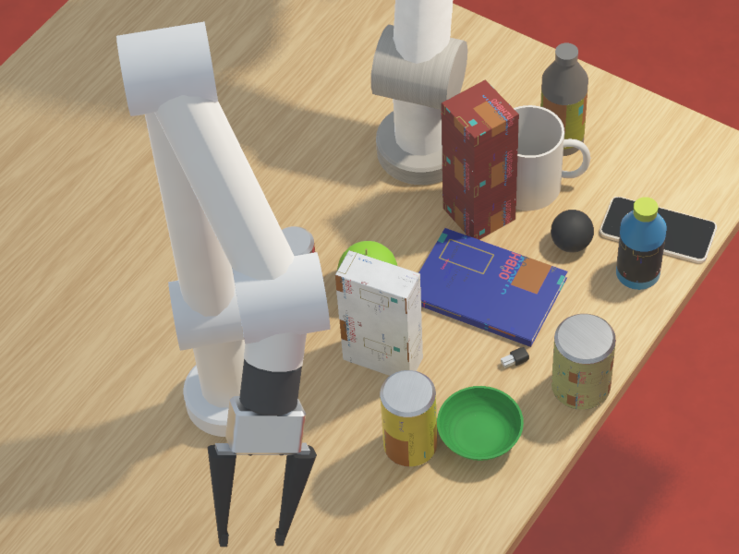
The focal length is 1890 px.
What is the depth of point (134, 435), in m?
2.357
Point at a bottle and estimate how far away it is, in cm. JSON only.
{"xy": [641, 246], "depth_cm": 238.3}
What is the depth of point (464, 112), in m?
2.368
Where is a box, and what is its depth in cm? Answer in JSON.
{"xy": [479, 160], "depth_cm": 238.4}
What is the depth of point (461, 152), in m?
2.401
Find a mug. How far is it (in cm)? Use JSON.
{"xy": [547, 166], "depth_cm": 247.7}
